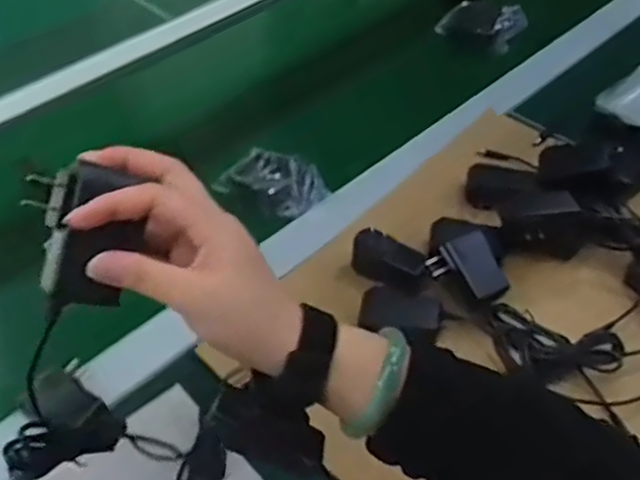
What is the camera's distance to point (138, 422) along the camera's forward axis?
597 mm

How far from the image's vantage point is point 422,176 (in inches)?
31.17

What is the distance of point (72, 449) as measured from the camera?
42.0 cm

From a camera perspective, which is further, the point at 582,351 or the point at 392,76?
the point at 392,76

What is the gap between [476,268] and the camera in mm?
624

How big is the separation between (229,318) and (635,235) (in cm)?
45.8

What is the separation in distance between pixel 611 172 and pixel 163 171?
489mm

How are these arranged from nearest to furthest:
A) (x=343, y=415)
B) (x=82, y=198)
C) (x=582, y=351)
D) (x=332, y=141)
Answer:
(x=82, y=198)
(x=343, y=415)
(x=582, y=351)
(x=332, y=141)

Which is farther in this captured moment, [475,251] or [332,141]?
[332,141]

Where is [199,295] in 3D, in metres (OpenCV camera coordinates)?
(-0.063, 0.029, 0.363)

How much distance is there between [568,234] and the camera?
2.203 feet

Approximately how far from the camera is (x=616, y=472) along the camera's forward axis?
0.381 m

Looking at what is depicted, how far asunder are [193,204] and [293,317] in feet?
0.269

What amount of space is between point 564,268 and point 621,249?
0.186 feet

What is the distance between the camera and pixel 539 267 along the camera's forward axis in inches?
27.00

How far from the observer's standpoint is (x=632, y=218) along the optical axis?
0.659m

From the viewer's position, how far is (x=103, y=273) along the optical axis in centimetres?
35.3

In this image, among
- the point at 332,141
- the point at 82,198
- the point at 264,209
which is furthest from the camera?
the point at 332,141

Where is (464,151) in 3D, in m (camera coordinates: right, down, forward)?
(0.168, -0.103, 0.802)

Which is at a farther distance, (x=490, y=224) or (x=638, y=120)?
(x=638, y=120)

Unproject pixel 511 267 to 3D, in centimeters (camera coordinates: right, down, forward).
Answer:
(19.4, 2.8, 69.7)

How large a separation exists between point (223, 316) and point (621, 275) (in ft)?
1.476

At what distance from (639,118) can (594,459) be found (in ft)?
1.835
